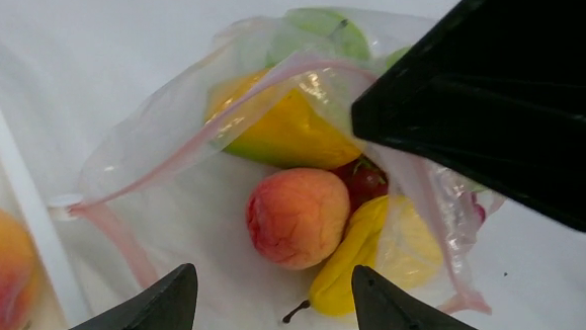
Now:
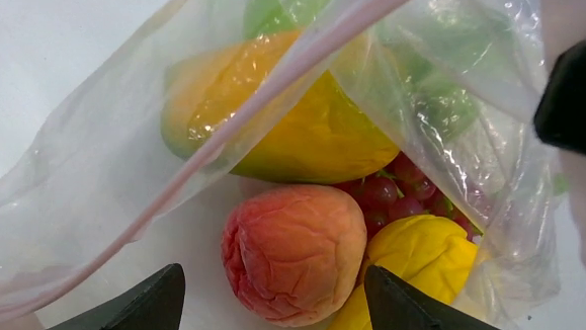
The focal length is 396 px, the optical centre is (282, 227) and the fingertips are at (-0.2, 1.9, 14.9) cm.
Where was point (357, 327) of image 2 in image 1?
[338, 270]
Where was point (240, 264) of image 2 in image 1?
[257, 224]
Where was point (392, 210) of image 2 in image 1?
[374, 192]
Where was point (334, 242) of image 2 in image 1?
[318, 203]
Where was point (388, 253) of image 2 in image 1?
[360, 218]
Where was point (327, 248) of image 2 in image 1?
[313, 207]
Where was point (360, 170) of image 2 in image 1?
[336, 159]
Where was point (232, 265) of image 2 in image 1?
[252, 226]
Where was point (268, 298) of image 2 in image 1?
[274, 243]
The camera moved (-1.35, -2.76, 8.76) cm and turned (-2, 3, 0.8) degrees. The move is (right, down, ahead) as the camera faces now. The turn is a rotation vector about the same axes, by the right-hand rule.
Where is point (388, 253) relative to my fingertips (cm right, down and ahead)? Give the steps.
Same point in image 1: (360, 218)
Lens distortion: small
With the camera's turn undone = (360, 218) rotated by (2, -3, -0.8) degrees = (339, 203)
Disparity in y = 203 − 253 = -50 px
Pixels from centre = 203 − 227 = -24 px
Depth = (focal length × move down − pixels from centre × move ahead) / disparity = (396 × (-2.76) − (-24) × 8.76) / (-50) = (-1092.96 − (-210.24)) / (-50) = -882.72 / (-50) = 17.7 cm
Right of the camera = (x − centre x) × depth / focal length = (388 − 282) × 17.7 / 396 = 4.7 cm
Down from the camera = (y − centre y) × depth / focal length = (253 − 227) × 17.7 / 396 = 1.2 cm
From the fingertips = (right, down, depth) − fingertips = (4.7, 1.2, 17.7) − (-0.2, 1.9, 14.9) = (4.9, -0.7, 2.8) cm
Is that point where the fingertips would close? no
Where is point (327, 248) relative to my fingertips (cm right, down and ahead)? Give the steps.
Same point in image 1: (313, 207)
Lens distortion: small
With the camera's turn undone = (313, 207) rotated by (2, -3, -0.8) degrees = (292, 193)
Disparity in y = 193 − 248 = -55 px
Pixels from centre = 193 − 227 = -34 px
Depth = (focal length × move down − pixels from centre × move ahead) / disparity = (396 × (-2.76) − (-34) × 8.76) / (-55) = (-1092.96 − (-297.84)) / (-55) = -795.12 / (-55) = 14.5 cm
Right of the camera = (x − centre x) × depth / focal length = (327 − 282) × 14.5 / 396 = 1.6 cm
Down from the camera = (y − centre y) × depth / focal length = (248 − 227) × 14.5 / 396 = 0.8 cm
From the fingertips = (right, down, depth) − fingertips = (1.6, 0.8, 14.5) − (-0.2, 1.9, 14.9) = (1.8, -1.1, -0.4) cm
Is that point where the fingertips would close? maybe
